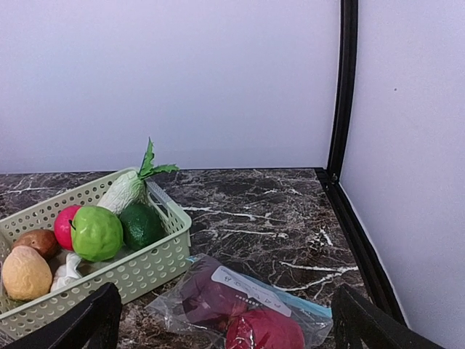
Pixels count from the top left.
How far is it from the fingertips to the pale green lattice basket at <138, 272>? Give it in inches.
The pale green lattice basket at <138, 272> is 8.3 in away.
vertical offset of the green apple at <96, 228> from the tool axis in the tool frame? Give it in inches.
The TCP, moving up or down in the gripper's own frame to center on the green apple at <96, 228>, needs to go 3.7 in down.
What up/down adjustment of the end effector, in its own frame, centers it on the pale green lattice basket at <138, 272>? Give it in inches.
The gripper's vertical error to the pale green lattice basket at <138, 272>, expressed in its own frame, is 5.1 in down.
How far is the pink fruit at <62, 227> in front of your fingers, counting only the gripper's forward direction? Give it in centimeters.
Roughly 18.7 cm ahead of the tips.
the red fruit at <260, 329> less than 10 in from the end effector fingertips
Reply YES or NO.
YES
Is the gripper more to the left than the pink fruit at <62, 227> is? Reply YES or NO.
NO
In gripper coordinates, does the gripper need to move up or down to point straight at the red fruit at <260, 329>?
In the gripper's own frame, pointing straight at the red fruit at <260, 329> requires the gripper to move down.
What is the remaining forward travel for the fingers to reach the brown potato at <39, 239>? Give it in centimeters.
The brown potato at <39, 239>: 16.7 cm.
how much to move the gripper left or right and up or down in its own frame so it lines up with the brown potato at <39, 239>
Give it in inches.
Aligning the claw with the brown potato at <39, 239> in the gripper frame takes 11.4 in left and 5.3 in down.
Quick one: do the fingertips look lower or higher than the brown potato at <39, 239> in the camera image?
In the camera image, the fingertips appear lower than the brown potato at <39, 239>.
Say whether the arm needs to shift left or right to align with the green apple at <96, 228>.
Pretty sure it's left.
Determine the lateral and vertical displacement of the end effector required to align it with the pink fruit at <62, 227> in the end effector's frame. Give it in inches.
The sideways and vertical offset from the gripper's axis to the pink fruit at <62, 227> is 9.7 in left and 4.7 in down.
